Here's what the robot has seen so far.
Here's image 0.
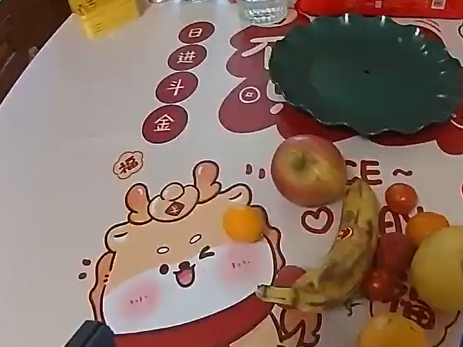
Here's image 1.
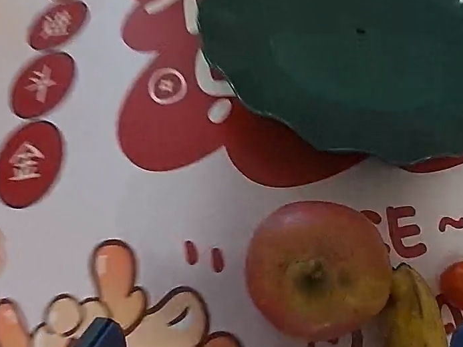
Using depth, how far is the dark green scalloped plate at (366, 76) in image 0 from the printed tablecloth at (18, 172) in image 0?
About 44.6 centimetres apart.
